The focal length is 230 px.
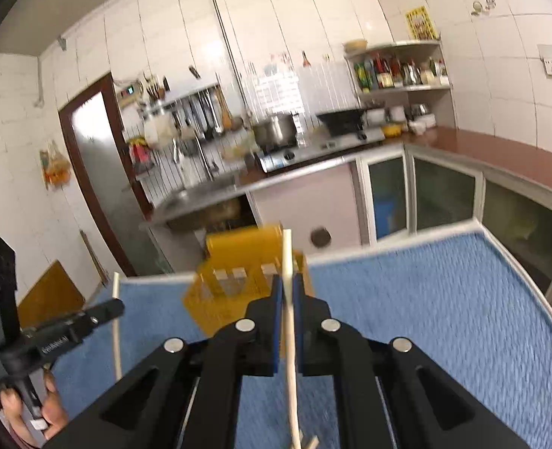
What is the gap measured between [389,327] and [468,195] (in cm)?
87.9

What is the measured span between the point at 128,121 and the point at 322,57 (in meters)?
1.52

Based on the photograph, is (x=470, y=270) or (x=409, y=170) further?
(x=409, y=170)

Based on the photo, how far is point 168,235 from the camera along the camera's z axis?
4.297 feet

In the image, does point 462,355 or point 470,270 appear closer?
point 462,355

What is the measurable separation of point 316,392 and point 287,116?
4.062 ft

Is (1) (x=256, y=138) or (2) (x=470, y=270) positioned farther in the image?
(1) (x=256, y=138)

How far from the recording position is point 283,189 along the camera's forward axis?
117.1 cm

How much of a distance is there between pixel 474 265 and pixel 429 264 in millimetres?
94

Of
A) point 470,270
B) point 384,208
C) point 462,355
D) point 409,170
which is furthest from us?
point 384,208

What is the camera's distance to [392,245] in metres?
0.43

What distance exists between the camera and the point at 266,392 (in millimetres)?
248

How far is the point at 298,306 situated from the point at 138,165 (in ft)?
5.43

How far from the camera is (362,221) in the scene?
132.6 centimetres

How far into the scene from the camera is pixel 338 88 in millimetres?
1478

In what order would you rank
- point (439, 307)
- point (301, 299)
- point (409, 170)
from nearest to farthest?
point (301, 299) → point (439, 307) → point (409, 170)

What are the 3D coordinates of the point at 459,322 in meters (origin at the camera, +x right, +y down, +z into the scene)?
(0.261, 0.142, 0.232)

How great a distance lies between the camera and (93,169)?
58.30 inches

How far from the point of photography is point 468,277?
0.29 m

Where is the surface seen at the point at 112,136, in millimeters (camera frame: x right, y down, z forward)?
(-1305, -680, 1401)

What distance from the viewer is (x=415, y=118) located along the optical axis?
4.400 ft

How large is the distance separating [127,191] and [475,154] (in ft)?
7.43

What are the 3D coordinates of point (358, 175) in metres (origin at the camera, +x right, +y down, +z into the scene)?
(0.437, -0.260, 1.161)
